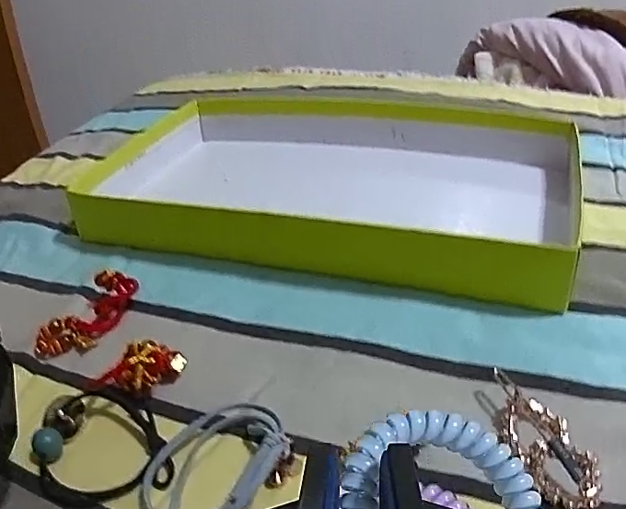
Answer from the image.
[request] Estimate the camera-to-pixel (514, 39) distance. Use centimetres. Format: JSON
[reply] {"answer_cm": 71.2}
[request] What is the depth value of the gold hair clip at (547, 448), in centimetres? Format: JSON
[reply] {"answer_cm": 17.6}
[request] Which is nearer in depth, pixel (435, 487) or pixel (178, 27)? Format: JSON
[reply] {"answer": "pixel (435, 487)"}
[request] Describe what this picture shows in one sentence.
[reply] An empty green box with a white interior sits on a striped cloth, with hair ties, red and yellow braided cords and a gold-colored hair accessory lying in front of it near the gripper.
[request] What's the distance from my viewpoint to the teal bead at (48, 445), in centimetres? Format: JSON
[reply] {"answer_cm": 19.3}
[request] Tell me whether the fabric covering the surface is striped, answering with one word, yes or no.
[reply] Yes
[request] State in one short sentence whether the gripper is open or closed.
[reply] The gripper is open.
